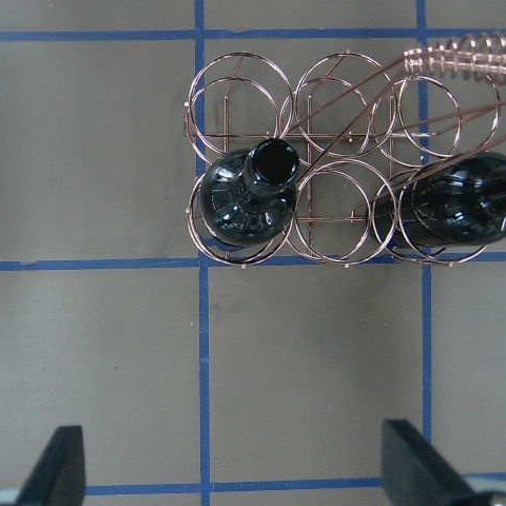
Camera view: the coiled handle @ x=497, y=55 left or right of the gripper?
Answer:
Right.
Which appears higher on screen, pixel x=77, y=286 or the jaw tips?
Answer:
Pixel x=77, y=286.
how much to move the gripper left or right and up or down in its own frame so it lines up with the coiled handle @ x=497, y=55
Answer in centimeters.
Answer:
Right 10.8 centimeters and up 13.4 centimeters.
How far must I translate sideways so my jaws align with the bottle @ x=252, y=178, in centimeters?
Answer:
Right 2.0 centimeters.
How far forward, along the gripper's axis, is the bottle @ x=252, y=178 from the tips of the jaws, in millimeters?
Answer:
113 millimeters.
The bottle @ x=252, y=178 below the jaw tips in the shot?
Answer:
No.
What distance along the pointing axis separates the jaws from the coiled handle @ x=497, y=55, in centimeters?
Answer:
4.3 centimeters.
